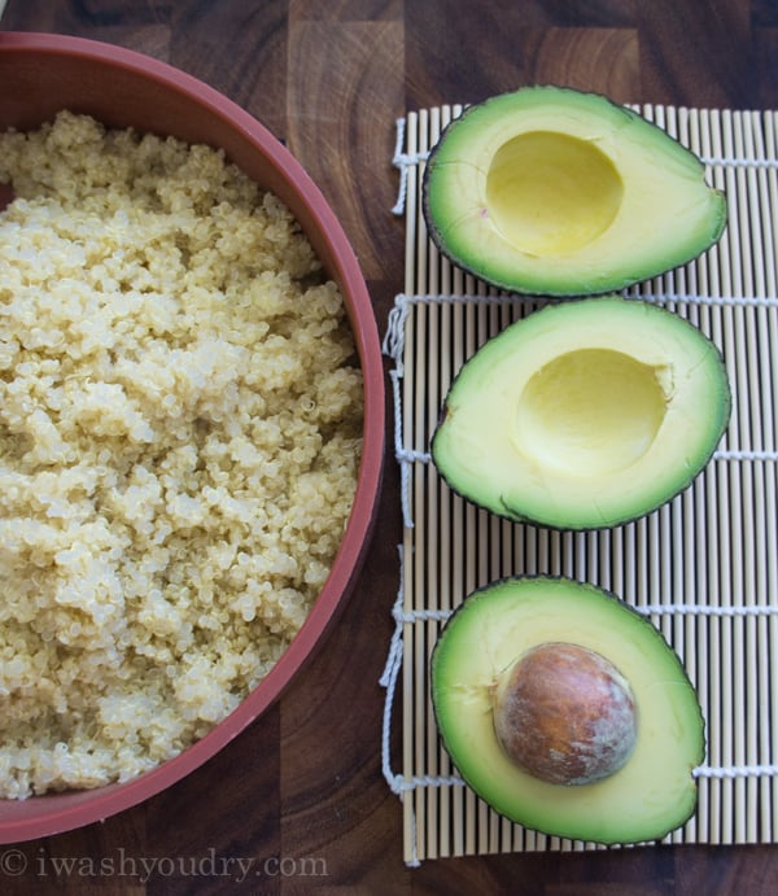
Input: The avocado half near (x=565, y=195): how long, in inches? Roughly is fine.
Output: 4
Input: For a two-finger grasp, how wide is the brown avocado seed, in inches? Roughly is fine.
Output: 2
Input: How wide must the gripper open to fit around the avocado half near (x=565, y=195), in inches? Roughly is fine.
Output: 3
